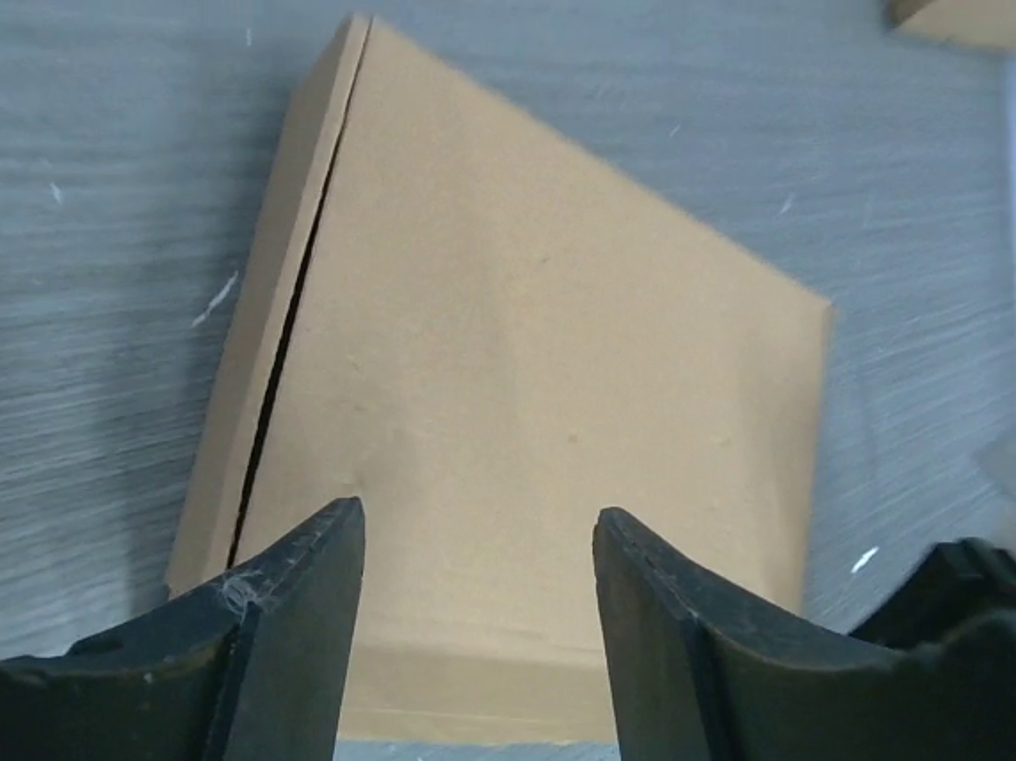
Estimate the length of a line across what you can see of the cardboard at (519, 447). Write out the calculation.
True size: about 20.7 cm
Opposite edges: (441, 739), (596, 161)
Apparent size = sqrt((596 - 441)^2 + (739 - 161)^2) = 598 px
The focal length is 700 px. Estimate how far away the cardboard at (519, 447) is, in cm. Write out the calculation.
Depth = focal length * true size / apparent size = 700 * 20.7 / 598 = 24.2 cm
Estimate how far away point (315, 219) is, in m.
0.20
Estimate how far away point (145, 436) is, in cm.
23.2
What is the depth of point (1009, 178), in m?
0.59
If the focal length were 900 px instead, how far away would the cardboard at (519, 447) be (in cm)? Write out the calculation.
Depth = focal length * true size / apparent size = 900 * 20.7 / 598 = 31.2 cm
